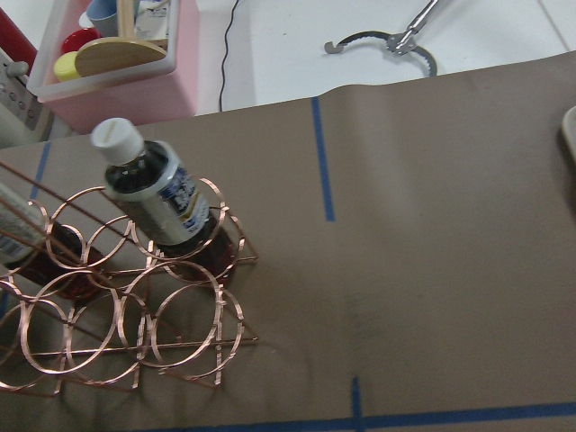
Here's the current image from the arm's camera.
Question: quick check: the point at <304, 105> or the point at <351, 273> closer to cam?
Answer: The point at <351, 273>.

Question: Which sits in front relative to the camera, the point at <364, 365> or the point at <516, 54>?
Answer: The point at <364, 365>.

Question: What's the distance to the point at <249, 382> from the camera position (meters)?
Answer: ~0.403 meters.

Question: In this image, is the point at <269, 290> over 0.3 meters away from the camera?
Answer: Yes.

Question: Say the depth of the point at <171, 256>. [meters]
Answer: ~0.394 meters.

